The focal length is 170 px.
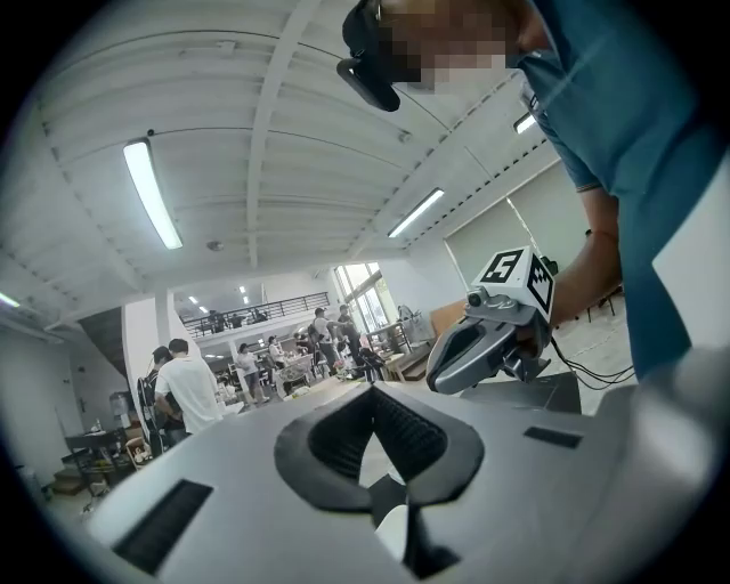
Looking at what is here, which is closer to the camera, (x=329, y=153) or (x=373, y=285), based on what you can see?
(x=329, y=153)

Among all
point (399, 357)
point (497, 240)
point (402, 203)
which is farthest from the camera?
point (497, 240)

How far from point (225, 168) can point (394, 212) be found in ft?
8.255

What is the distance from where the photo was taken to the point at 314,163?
57.33 inches

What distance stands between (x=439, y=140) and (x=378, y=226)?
1.629m

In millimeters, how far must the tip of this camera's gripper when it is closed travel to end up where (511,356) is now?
162

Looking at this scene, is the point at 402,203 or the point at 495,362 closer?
the point at 495,362

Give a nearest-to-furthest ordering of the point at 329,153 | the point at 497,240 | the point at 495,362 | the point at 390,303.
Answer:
the point at 495,362 → the point at 329,153 → the point at 497,240 → the point at 390,303

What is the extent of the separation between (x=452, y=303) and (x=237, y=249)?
4537 millimetres

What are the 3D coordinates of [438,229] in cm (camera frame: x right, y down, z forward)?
(182.2, -159.5, 396.6)

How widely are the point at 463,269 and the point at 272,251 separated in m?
4.138

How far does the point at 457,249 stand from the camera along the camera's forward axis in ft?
12.605

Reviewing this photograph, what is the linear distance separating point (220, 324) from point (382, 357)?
565.0 centimetres

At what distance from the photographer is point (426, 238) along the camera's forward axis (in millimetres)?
4285

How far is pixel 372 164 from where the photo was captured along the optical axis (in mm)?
1711

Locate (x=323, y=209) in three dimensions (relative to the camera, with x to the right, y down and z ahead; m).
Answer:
(-0.575, -1.149, 2.170)

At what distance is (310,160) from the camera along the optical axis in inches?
55.12

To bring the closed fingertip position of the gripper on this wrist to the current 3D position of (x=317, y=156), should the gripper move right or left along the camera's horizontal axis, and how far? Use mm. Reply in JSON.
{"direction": "left", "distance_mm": 477}

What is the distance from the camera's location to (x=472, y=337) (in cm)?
20.2

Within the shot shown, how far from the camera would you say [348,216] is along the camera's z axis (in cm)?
253.2

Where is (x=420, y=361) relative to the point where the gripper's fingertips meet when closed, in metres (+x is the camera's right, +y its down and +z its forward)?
(1.130, 1.355, 3.247)

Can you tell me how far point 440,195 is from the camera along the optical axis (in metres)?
2.138

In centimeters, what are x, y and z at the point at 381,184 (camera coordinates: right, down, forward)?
(21.4, -147.2, 207.9)

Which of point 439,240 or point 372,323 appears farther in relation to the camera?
point 372,323

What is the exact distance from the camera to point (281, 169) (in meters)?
1.362

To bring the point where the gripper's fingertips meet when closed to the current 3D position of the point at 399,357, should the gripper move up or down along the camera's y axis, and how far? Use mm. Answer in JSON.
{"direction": "down", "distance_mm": 773}

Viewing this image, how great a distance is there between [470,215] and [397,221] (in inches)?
68.14
